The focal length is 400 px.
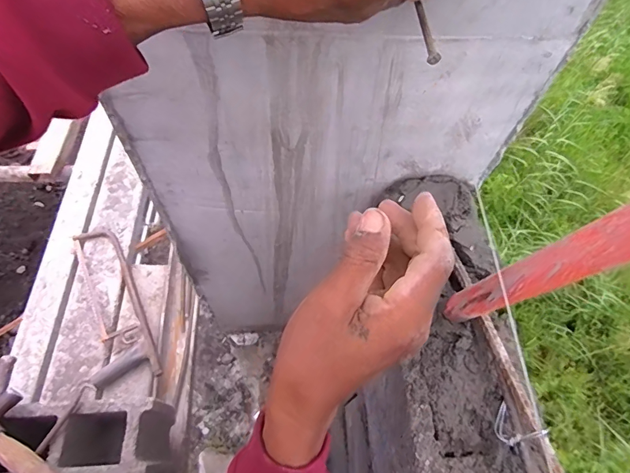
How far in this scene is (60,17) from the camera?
176mm

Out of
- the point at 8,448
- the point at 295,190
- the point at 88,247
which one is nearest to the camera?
the point at 295,190

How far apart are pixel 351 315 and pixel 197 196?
334mm

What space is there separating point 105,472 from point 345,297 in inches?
25.49

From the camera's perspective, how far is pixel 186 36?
1.033 ft

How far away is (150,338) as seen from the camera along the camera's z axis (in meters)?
0.94

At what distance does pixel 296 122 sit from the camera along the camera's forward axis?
39.3cm

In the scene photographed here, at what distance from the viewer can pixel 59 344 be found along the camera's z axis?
3.064 feet

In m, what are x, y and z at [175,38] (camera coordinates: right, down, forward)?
(-0.110, -0.156, 0.315)

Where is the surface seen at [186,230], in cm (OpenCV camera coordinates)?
(-19.2, -0.9, 59.9)

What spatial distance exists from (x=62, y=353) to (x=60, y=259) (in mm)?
255

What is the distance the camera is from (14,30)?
6.82 inches

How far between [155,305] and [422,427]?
0.82 m

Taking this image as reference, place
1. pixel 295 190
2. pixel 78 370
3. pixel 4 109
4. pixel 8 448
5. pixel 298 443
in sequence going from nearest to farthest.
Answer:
1. pixel 4 109
2. pixel 298 443
3. pixel 295 190
4. pixel 8 448
5. pixel 78 370

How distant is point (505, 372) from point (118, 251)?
99.6 cm

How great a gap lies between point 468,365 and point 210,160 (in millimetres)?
335

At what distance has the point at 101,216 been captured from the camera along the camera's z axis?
111.7cm

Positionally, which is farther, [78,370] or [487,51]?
[78,370]

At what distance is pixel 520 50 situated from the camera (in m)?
0.34

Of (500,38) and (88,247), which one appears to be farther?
(88,247)

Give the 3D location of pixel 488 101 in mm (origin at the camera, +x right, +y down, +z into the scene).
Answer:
(170, -132, 392)

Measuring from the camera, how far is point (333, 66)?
33.8cm
